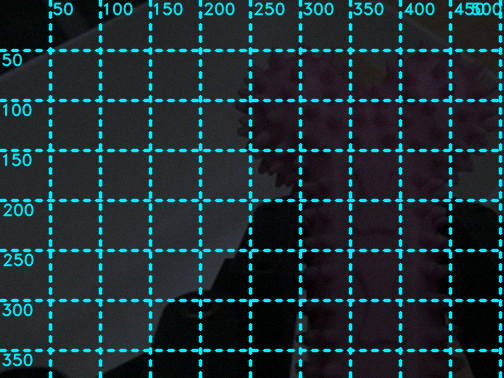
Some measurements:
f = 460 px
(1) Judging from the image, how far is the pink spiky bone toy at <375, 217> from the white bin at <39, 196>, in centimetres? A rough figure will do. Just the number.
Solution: 22
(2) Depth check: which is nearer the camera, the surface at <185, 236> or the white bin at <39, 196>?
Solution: white bin at <39, 196>
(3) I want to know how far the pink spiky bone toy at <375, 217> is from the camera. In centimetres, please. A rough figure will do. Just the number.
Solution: 9
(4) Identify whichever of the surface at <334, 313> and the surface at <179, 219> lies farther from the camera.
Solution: surface at <179, 219>
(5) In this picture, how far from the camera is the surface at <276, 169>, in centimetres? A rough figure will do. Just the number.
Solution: 10
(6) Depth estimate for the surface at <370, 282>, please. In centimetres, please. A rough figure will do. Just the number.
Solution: 8
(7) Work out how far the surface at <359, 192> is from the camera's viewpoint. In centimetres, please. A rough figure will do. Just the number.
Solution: 9
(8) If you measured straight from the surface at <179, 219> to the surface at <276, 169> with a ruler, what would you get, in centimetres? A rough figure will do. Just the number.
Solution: 23
